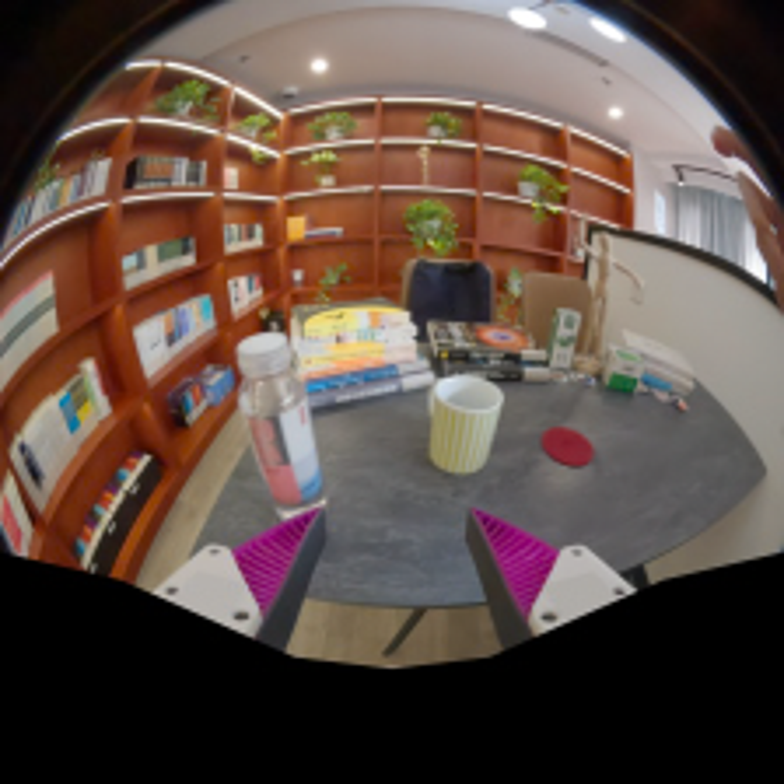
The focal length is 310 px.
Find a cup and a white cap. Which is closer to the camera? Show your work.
Cup: pixel (463, 411), depth ≈ 31.3 cm
White cap: pixel (267, 351), depth ≈ 20.9 cm
Compare the depths: 20.9 < 31.3
Answer: white cap
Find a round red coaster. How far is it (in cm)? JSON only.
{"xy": [568, 446], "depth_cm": 38.8}
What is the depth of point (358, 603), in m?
0.22
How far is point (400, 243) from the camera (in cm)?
238.3
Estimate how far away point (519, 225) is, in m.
2.20
